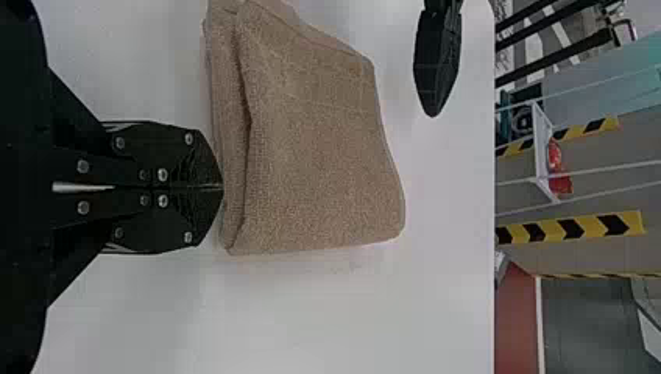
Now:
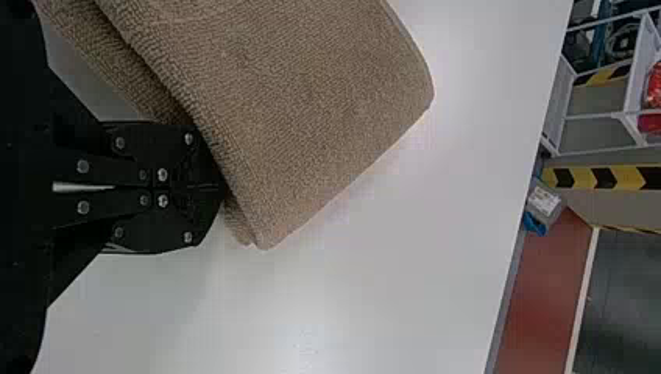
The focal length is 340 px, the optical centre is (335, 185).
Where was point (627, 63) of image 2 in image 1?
[530, 137]
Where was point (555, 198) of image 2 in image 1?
[500, 254]
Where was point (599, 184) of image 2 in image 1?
[532, 238]
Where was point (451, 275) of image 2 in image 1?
[457, 320]
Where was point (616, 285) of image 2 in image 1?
[565, 331]
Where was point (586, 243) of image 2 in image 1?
[533, 293]
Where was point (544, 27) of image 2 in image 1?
[481, 130]
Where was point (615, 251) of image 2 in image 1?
[557, 298]
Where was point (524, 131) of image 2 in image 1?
[483, 205]
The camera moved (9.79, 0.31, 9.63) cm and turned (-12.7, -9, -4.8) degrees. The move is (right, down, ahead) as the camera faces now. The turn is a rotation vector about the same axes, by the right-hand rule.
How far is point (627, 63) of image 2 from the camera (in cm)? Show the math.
Match in image 1: (530, 137)
Lens distortion: small
Without the rotation = (530, 137) rotated by (12.7, 9, 4.8) degrees = (631, 68)
Shift in y = 68 - 63 = 5 px, too small to triangulate
Depth by eye ~ 187.6 cm
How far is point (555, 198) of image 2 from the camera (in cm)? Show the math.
Match in image 1: (500, 254)
Lens distortion: small
Without the rotation = (500, 254) rotated by (12.7, 9, 4.8) degrees = (563, 197)
Shift in x = 563 - 555 = 8 px, too small to triangulate
Depth by eye ~ 178.9 cm
